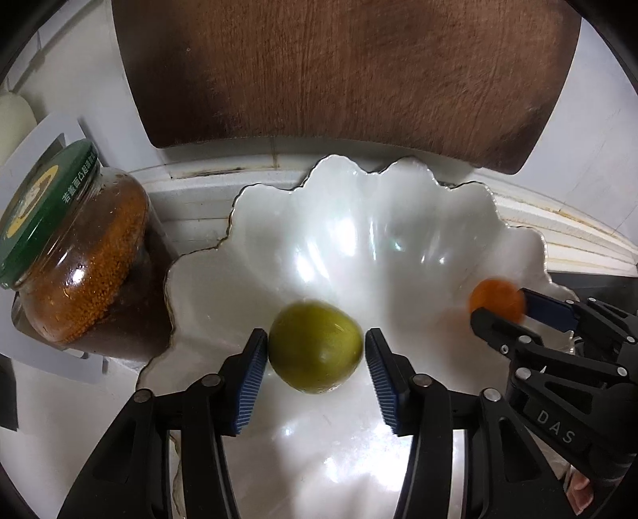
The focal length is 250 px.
**Estimate depth: the surface at x=448, y=172. Use centimetres.**
17.7

**What's the depth to the surface at x=327, y=84 in centimetres?**
10.0

**Is the surface at x=262, y=250 in excess of 20 centimeters from the lens? Write 1 for yes and 0 for no.**
0

**Find the distance between the surface at x=202, y=138 and the camera. Use centimetres.**
12.8

**Say how far the surface at x=448, y=172 is from the surface at x=202, y=138. Use centimetres.**
19.3

**Determine whether the surface at x=298, y=337 is positioned at a distance of less than 4 centimeters from the camera. Write 1 for yes and 0 for no.**
0

**Distance of the surface at x=180, y=100 from the lens in centimetres?**
10.2

